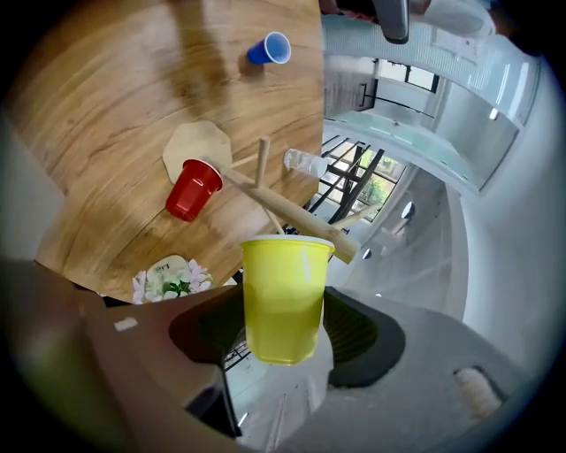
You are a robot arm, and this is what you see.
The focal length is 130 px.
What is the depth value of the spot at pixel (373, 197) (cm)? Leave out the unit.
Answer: 544.3
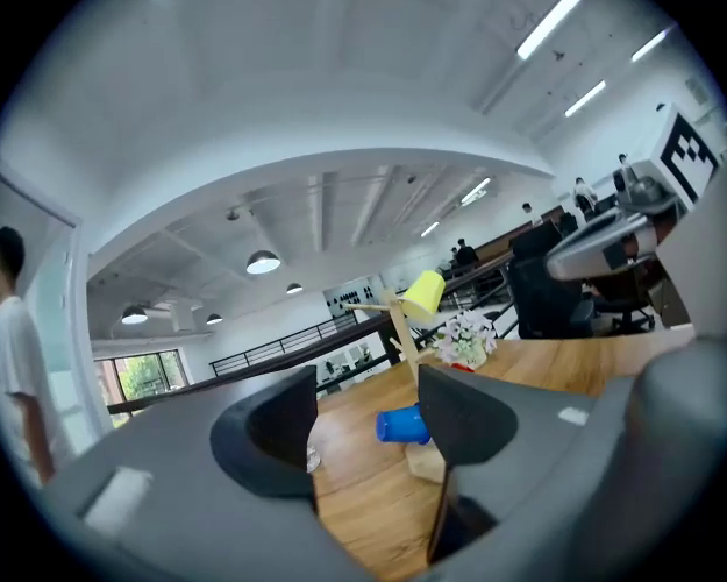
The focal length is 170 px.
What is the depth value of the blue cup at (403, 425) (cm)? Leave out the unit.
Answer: 22.7
